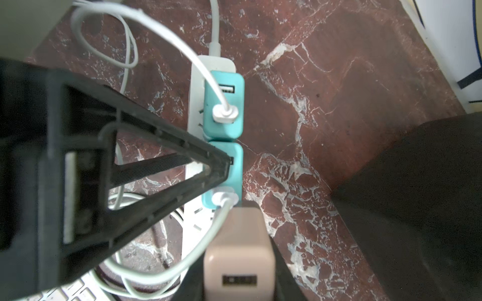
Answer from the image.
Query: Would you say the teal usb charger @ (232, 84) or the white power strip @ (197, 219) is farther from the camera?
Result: white power strip
